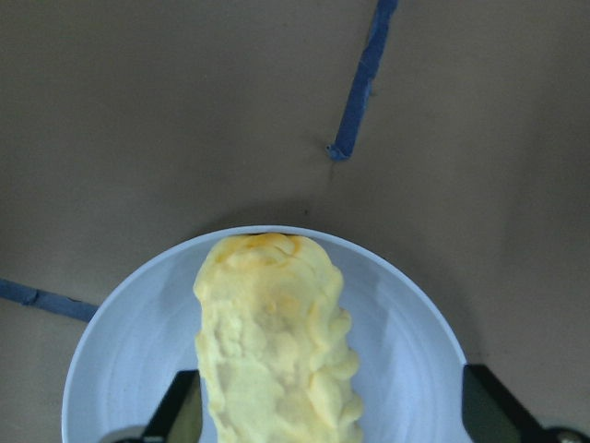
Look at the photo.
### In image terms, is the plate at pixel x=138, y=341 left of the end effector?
yes

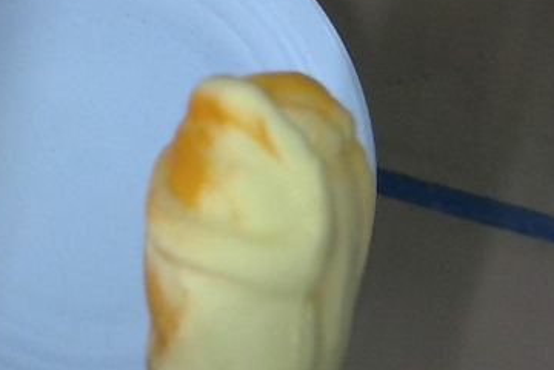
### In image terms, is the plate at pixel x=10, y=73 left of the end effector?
yes

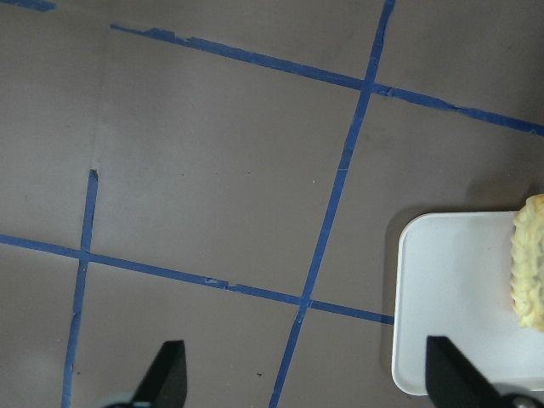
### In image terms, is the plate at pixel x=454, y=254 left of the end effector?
no

